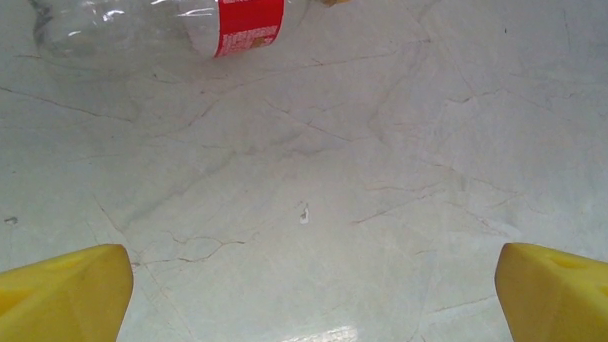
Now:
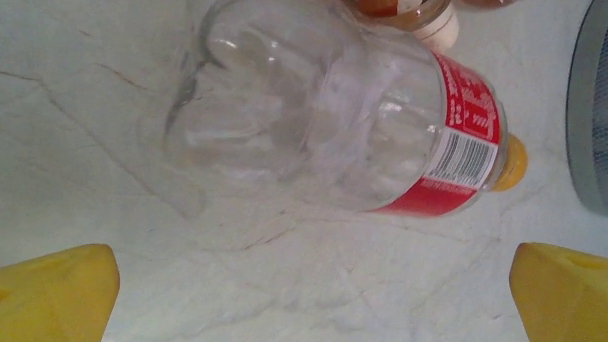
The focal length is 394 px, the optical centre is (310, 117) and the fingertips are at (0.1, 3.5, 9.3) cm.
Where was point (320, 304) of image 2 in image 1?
[275, 142]
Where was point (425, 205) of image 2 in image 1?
[250, 18]
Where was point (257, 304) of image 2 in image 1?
[221, 157]
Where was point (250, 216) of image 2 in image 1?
[179, 103]
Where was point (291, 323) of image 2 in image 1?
[258, 161]
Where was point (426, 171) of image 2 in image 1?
out of view
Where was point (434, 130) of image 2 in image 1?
out of view
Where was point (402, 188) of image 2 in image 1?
[215, 13]
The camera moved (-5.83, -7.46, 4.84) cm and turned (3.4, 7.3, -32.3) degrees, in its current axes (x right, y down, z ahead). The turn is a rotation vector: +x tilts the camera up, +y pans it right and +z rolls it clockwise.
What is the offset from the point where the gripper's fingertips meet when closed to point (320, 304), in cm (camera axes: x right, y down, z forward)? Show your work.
In image 1: (275, 142)
Lens distortion: small
Without the rotation = (275, 142) rotated by (-3.4, -7.3, 32.3) degrees = (211, 128)
Shift in y = 128 − 304 = -176 px
Pixels from centre = 128 − 117 = 11 px
Depth = (focal length × move down − pixels from centre × move ahead) ÷ shift = (394 × (-7.46) − 11 × 4.84) ÷ (-176) = (-2939.24 − 53.24) ÷ (-176) = -2992.48 ÷ (-176) = 17.0 cm
Right of the camera = (x − centre x) × depth ÷ focal length = (320 − 310) × 17.0 ÷ 394 = 0.4 cm
Down from the camera = (y − centre y) × depth ÷ focal length = (304 − 117) × 17.0 ÷ 394 = 8.1 cm
From the fingertips = (right, down, depth) − fingertips = (0.4, 8.1, 17.0) − (0.1, 3.5, 9.3) = (0.3, 4.6, 7.7) cm
Is that point where the fingertips would close? no
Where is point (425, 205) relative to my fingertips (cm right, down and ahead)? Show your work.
In image 1: (250, 18)
Lens distortion: small
Without the rotation = (250, 18) rotated by (-3.4, -7.3, 32.3) degrees = (258, 9)
Shift in y = 9 − 205 = -196 px
Pixels from centre = 9 − 117 = -108 px
Depth = (focal length × move down − pixels from centre × move ahead) ÷ shift = (394 × (-7.46) − (-108) × 4.84) ÷ (-196) = (-2939.24 − (-522.72)) ÷ (-196) = -2416.52 ÷ (-196) = 12.3 cm
Right of the camera = (x − centre x) × depth ÷ focal length = (425 − 310) × 12.3 ÷ 394 = 3.6 cm
Down from the camera = (y − centre y) × depth ÷ focal length = (205 − 117) × 12.3 ÷ 394 = 2.7 cm
From the fingertips = (right, down, depth) − fingertips = (3.6, 2.7, 12.3) − (0.1, 3.5, 9.3) = (3.5, -0.8, 3.0) cm
Is that point where the fingertips would close? no
